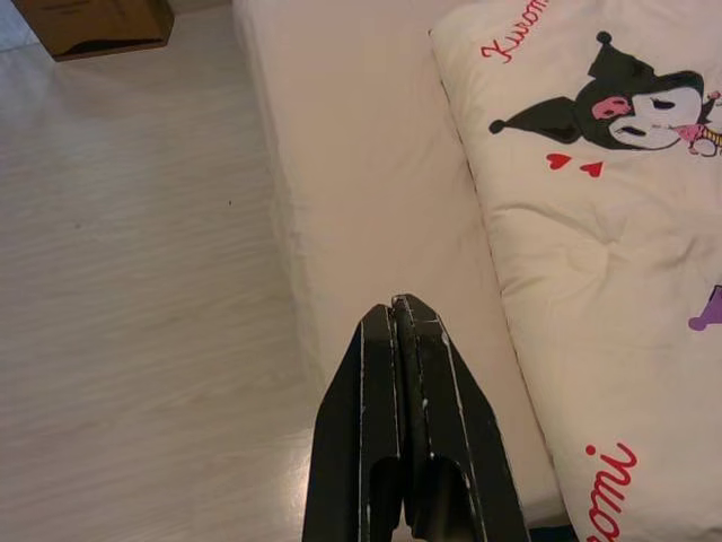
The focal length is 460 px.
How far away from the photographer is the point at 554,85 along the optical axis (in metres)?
0.55

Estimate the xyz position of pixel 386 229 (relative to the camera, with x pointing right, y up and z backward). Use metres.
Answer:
(0.019, 0.053, -0.578)

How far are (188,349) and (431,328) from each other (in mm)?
1000

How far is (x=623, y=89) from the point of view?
0.53 meters

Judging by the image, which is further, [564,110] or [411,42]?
[411,42]

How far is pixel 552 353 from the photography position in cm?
41.2

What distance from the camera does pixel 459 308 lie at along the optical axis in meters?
0.51

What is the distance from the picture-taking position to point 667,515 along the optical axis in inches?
12.78

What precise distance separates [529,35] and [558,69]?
0.237 feet

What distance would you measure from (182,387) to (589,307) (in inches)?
32.25

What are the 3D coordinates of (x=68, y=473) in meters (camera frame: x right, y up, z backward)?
(-0.588, -0.389, -0.864)

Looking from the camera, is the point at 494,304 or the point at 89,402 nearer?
the point at 494,304

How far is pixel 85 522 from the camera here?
0.82 metres

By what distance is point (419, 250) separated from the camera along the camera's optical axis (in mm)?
558

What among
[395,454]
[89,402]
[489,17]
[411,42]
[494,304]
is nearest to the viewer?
[395,454]

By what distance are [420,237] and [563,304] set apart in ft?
0.65

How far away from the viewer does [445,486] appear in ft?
0.22

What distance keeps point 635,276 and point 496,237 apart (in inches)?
5.70

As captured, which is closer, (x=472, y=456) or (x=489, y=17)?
(x=472, y=456)

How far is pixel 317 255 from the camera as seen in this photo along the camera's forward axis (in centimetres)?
57.8

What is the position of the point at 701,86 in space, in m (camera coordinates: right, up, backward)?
(0.372, 0.210, -0.513)

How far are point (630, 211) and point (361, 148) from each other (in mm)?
351

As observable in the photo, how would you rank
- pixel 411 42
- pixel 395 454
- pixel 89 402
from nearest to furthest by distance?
pixel 395 454
pixel 411 42
pixel 89 402
